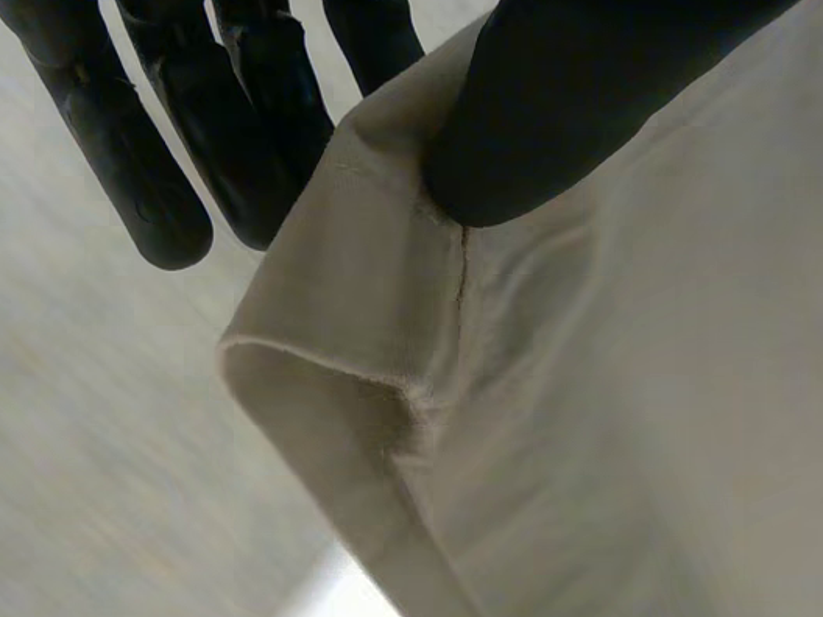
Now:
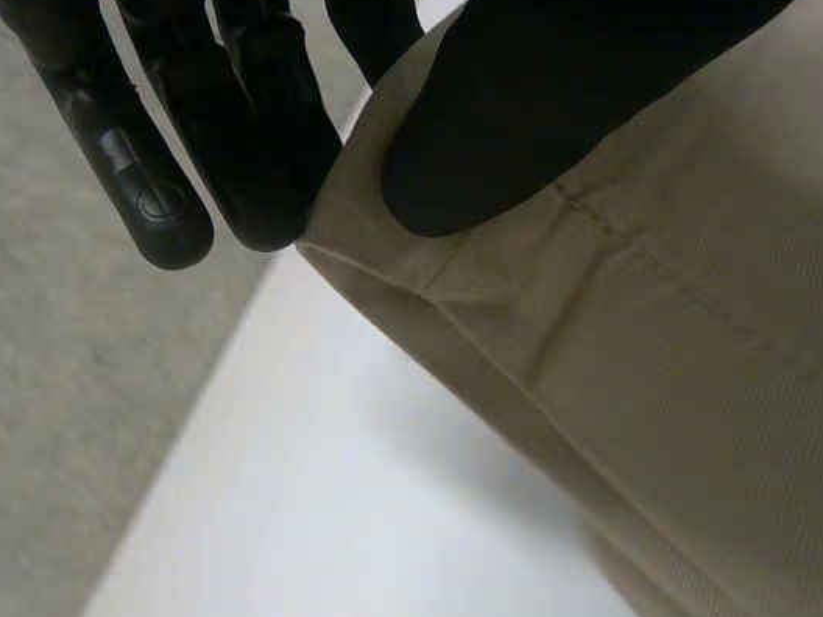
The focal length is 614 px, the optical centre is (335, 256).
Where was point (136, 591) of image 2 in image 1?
out of view
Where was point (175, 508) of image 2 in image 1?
out of view
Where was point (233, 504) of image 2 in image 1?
out of view
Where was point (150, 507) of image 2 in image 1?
out of view
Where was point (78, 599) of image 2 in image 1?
out of view
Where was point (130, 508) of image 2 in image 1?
out of view
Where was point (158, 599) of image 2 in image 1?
out of view
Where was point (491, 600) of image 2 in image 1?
out of view
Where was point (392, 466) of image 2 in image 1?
out of view
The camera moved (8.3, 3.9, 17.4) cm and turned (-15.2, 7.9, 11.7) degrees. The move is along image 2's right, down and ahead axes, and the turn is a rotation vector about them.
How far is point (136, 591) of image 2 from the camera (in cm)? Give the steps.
Same point in image 1: out of view, so can't triangulate
Depth ≈ 45.6 cm
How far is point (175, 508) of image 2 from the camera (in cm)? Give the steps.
Same point in image 1: out of view, so can't triangulate
Depth ≈ 47.5 cm
